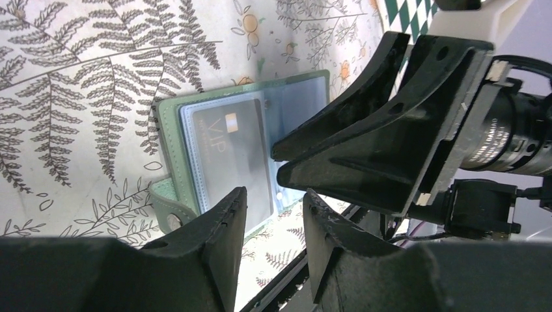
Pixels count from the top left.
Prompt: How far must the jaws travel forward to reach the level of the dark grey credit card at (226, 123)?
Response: 41 millimetres

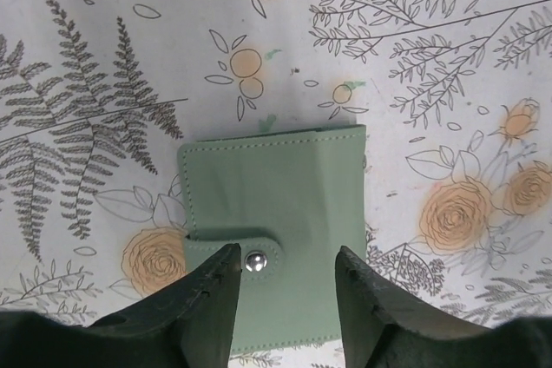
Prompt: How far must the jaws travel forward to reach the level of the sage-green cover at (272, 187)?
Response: 26 millimetres

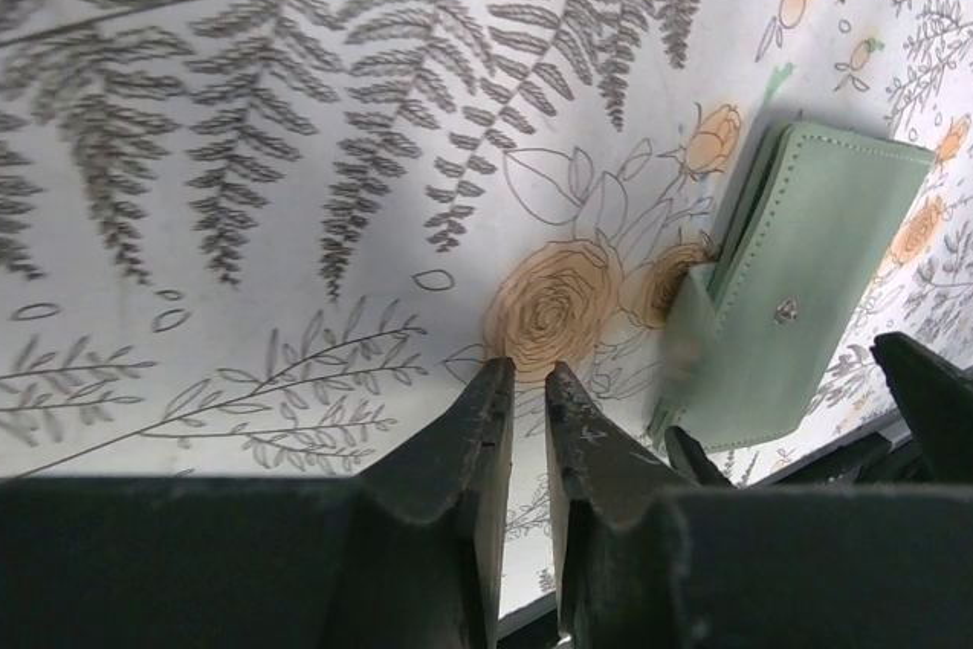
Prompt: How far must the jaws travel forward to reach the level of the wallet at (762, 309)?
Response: 32 millimetres

